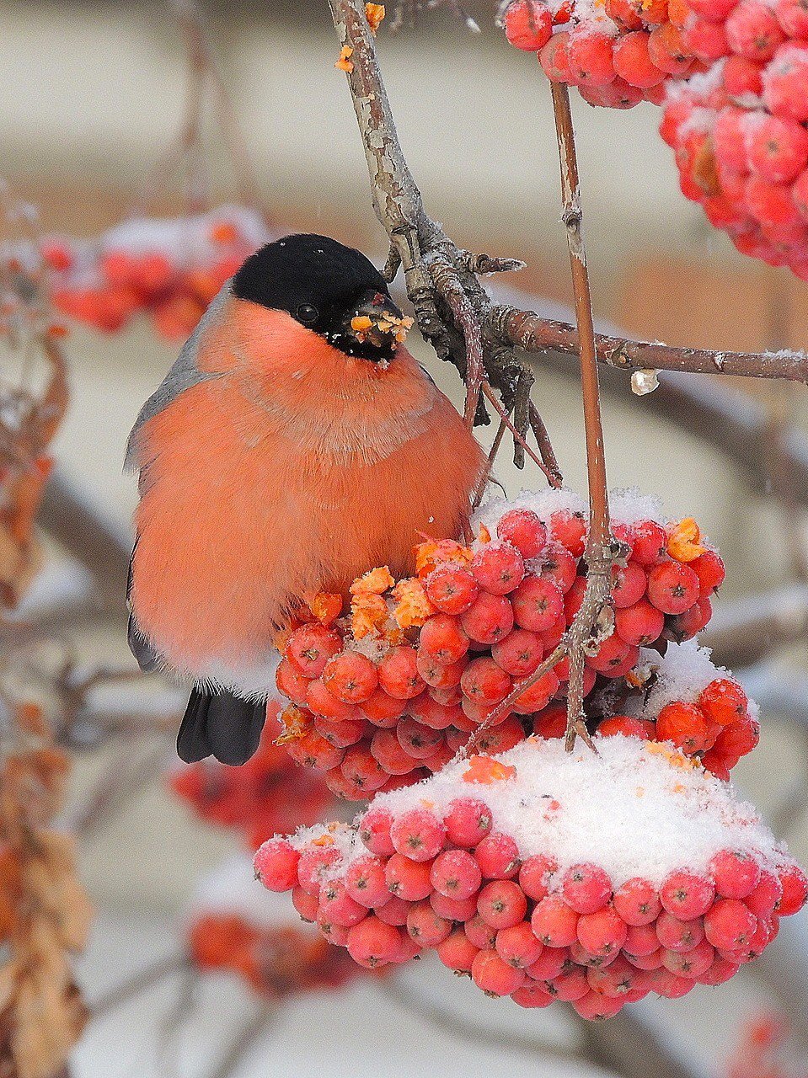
How long is the thin twig at (599, 519) in reality? A rough figure will do. Answer: That's around 15 cm.
how long the rowan berry bunch at (480, 637) is? A rough figure will do. Answer: About 11 cm.
